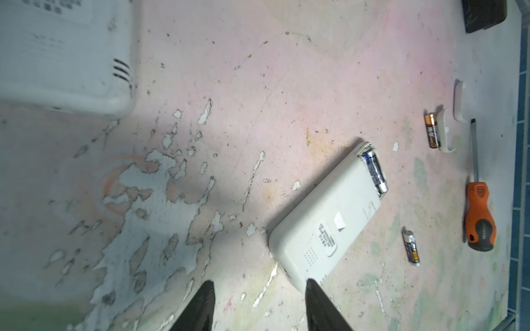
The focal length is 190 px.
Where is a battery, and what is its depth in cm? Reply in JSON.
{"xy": [411, 248], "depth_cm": 21.8}
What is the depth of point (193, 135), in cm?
11.1
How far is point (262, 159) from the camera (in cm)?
13.3
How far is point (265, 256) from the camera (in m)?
0.136
